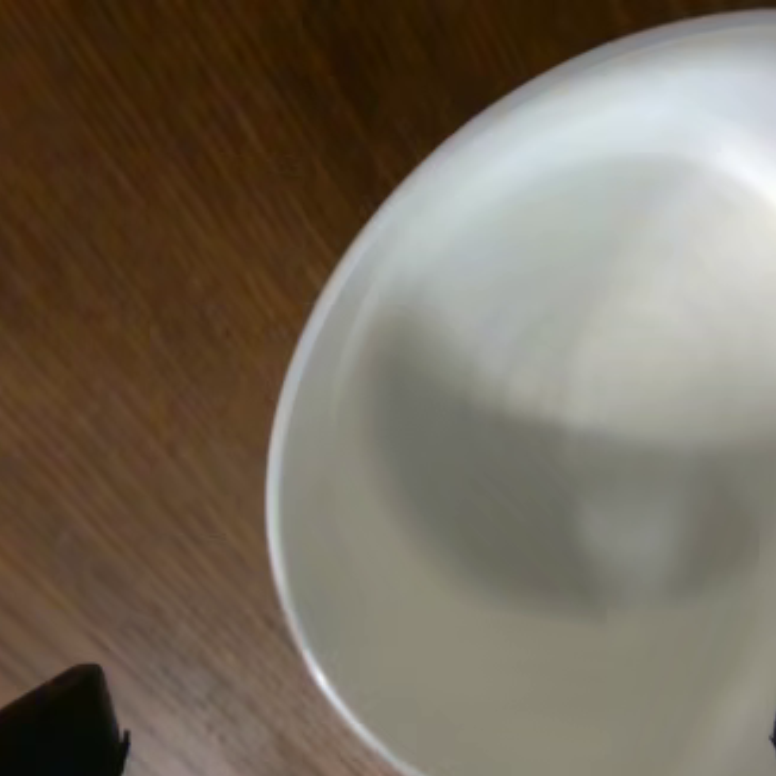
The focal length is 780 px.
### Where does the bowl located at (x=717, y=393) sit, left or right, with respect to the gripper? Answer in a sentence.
To grasp the bowl located at (x=717, y=393), the jaws have to slide right.

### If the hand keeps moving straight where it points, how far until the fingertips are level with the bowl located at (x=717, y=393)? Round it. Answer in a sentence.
In the pointing direction, the distance still to close between the jaws and the bowl located at (x=717, y=393) is 7cm.

